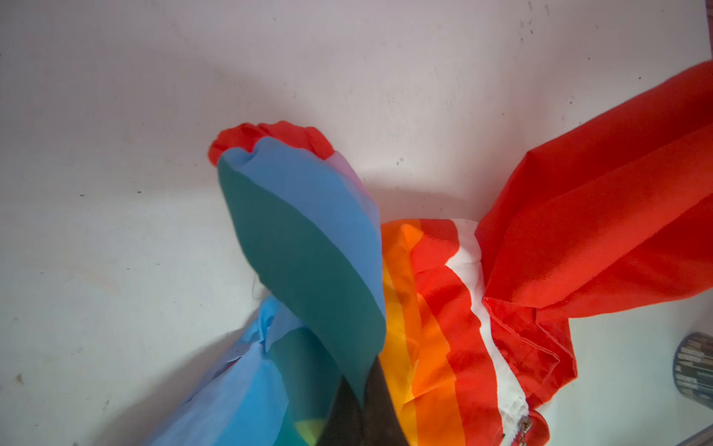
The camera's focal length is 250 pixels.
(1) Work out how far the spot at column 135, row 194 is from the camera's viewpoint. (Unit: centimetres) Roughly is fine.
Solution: Approximately 19 cm.
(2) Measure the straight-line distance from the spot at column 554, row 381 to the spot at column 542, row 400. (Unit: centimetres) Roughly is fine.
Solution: roughly 2 cm
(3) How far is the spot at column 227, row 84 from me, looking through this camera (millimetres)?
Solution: Estimated at 210 mm.
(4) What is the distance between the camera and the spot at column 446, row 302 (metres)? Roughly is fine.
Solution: The camera is 0.20 m from the spot at column 446, row 302.
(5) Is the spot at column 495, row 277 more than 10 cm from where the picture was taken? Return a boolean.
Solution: True
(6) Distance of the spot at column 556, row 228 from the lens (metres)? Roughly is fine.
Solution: Depth: 0.18 m.
